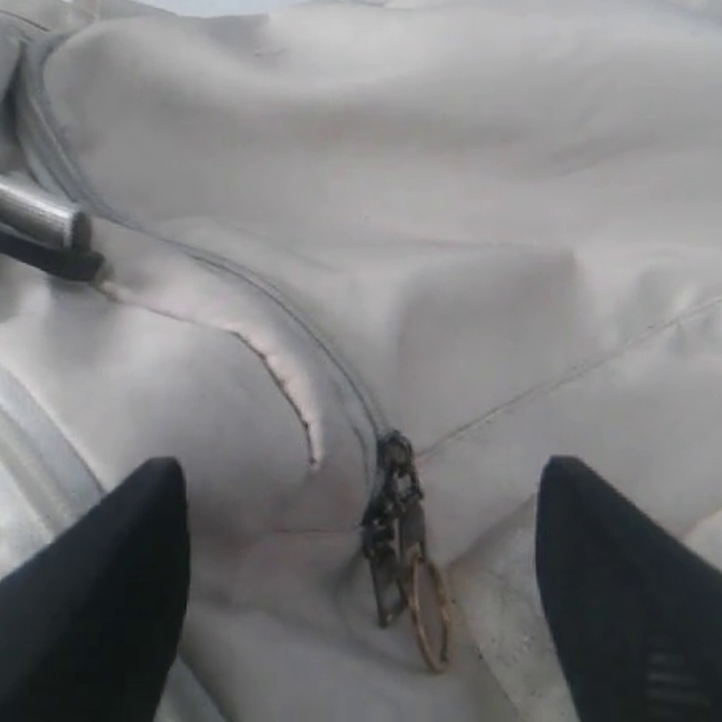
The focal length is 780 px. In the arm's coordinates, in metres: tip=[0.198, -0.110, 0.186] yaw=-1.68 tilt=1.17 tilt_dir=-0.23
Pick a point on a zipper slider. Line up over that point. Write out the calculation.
Zipper slider: at (396, 550)
Where the gripper would land: (277, 662)
Gap right in the image ~ 0.035 m
Gap up in the image ~ 0.041 m
Image right, in the arm's axes = (cos(yaw), sin(yaw)) = (cos(-1.68), sin(-1.68)) = (-0.109, -0.994)
Image up, in the arm's axes = (-sin(yaw), cos(yaw)) = (0.994, -0.109)
Move = gap right * image right + gap up * image up = 0.035 * (-0.109, -0.994) + 0.041 * (0.994, -0.109) = (0.037, -0.039) m
New position = tip + move = (0.198, -0.110) + (0.037, -0.039) = (0.235, -0.149) m
Length of the move = sqrt(0.037**2 + (-0.039)**2) = 0.054 m
Lined up before the move (within 0.02 m)? 0.054 >= 0.02, so no
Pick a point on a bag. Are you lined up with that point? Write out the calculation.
Bag: at (477, 220)
Where the gripper would land: (277, 662)
Gap right in the image ~ 0.071 m
Gap up in the image ~ 0.185 m
Image right, in the arm's axes = (cos(yaw), sin(yaw)) = (cos(-1.68), sin(-1.68)) = (-0.109, -0.994)
Image up, in the arm's axes = (-sin(yaw), cos(yaw)) = (0.994, -0.109)
Move = gap right * image right + gap up * image up = 0.071 * (-0.109, -0.994) + 0.185 * (0.994, -0.109) = (0.176, -0.091) m
New position = tip + move = (0.198, -0.110) + (0.176, -0.091) = (0.374, -0.201) m
Length of the move = sqrt(0.176**2 + (-0.091)**2) = 0.198 m
Lined up (within 0.02 m)? 0.198 >= 0.02, so no
